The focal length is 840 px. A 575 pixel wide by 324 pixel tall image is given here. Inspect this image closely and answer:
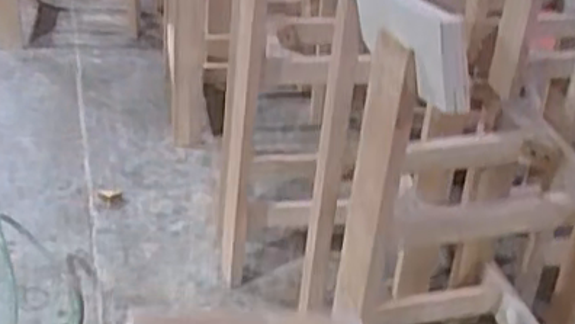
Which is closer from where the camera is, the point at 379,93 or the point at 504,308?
the point at 379,93

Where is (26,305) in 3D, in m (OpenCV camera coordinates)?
(-0.554, 0.304, 1.840)

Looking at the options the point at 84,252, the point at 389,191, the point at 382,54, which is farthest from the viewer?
the point at 84,252

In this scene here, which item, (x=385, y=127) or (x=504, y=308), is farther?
(x=504, y=308)

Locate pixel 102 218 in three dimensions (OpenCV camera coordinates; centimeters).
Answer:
(-44.5, 13.4, 206.3)

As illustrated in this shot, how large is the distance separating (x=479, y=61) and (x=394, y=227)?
0.848 meters

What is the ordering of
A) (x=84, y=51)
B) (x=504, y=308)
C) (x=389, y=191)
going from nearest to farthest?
1. (x=389, y=191)
2. (x=504, y=308)
3. (x=84, y=51)

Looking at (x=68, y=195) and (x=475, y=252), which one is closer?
(x=475, y=252)

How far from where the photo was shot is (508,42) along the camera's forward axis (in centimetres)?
191.6

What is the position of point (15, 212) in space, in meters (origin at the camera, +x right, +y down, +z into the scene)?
(-0.635, 0.116, 2.004)

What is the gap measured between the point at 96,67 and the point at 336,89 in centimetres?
120.5

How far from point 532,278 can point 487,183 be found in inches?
19.56

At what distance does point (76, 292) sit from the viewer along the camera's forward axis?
6.101 feet

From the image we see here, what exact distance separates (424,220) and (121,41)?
169.2 centimetres

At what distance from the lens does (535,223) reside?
135.0 centimetres

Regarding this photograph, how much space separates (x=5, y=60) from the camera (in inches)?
101.87

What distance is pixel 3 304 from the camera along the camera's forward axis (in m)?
1.809

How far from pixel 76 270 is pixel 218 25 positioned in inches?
36.11

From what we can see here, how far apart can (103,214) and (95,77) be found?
0.749 m

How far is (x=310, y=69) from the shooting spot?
1758 mm

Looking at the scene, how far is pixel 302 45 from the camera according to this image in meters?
1.908

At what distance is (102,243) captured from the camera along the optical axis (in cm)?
201.9

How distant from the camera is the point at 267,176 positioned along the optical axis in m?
2.179
